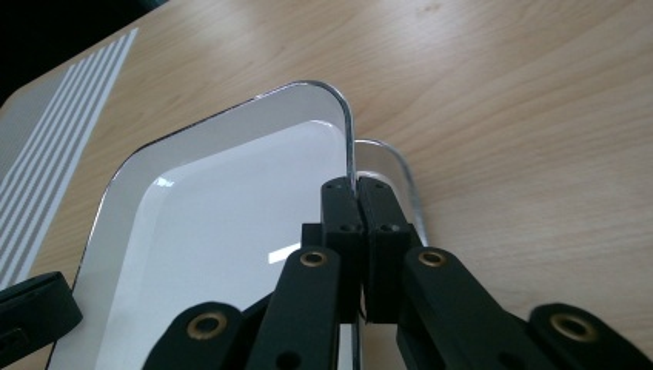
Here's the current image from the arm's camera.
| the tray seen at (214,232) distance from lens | 0.170 m |
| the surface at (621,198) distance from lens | 0.130 m |
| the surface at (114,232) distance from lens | 0.178 m |
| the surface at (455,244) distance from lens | 0.149 m |
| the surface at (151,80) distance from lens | 0.373 m |
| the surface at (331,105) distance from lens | 0.148 m |
